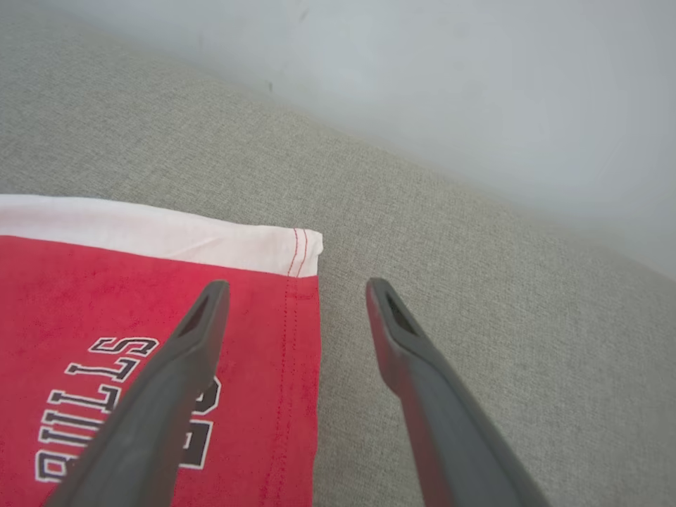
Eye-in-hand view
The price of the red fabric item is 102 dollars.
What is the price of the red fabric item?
102 dollars

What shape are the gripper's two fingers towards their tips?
Tapered, with rounded tips

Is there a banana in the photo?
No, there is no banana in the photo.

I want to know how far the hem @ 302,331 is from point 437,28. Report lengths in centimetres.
29.6

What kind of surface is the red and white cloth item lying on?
It is lying on a grey, woven-looking fabric surface.

